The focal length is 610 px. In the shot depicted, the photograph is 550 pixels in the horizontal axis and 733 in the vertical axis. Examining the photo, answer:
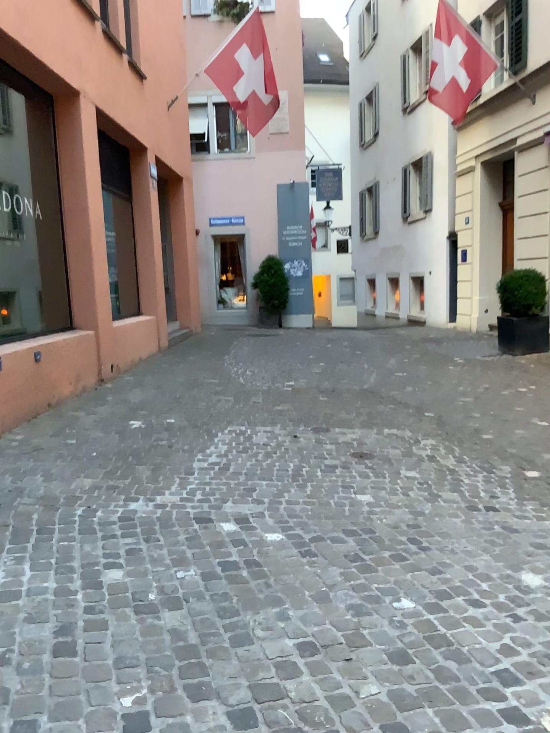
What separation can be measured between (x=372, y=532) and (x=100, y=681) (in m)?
1.67

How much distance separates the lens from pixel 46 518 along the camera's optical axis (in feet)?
10.3

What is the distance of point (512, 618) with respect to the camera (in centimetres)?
242

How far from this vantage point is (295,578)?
2660mm

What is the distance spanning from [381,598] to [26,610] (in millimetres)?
1389

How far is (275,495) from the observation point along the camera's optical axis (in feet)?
12.1

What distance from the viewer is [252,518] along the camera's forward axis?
3.31 m

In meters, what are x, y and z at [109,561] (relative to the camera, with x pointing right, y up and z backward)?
(-0.73, -0.90, -2.70)

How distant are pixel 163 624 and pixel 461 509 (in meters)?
2.01

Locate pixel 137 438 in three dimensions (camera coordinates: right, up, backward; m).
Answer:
(-1.05, -0.62, -4.72)

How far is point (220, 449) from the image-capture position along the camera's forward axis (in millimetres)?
4543

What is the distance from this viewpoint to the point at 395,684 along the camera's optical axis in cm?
199

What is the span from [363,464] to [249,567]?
5.84 feet

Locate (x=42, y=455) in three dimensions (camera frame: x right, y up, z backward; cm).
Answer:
(-159, -67, -421)

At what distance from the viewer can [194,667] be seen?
6.59 ft

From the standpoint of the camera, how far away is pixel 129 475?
387 cm

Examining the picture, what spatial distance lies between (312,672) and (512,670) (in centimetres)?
70
